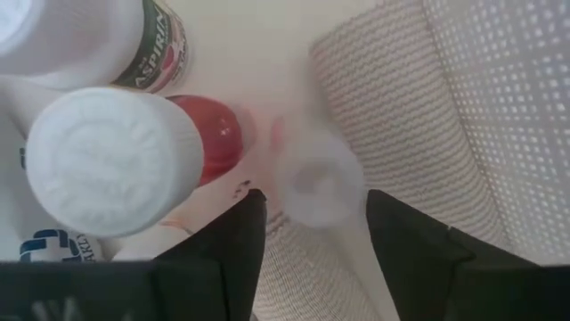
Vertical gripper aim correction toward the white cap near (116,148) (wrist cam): up
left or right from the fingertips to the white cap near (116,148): left
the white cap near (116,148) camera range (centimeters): 4.7
